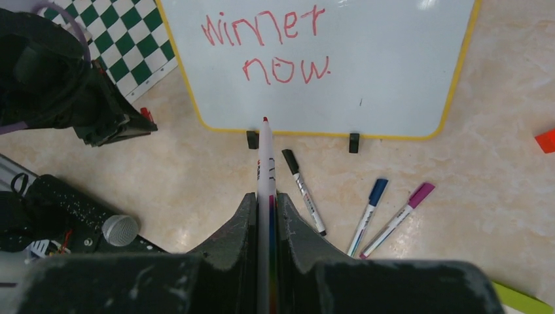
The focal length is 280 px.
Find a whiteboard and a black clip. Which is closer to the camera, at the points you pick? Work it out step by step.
Whiteboard: pixel (341, 67), depth ≈ 33.8 cm
Black clip: pixel (353, 137), depth ≈ 39.1 cm
Compare the depths: 33.8 < 39.1
Closer: whiteboard
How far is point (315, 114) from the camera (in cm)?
39.0
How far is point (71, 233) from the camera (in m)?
0.515
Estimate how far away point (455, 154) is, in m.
0.387
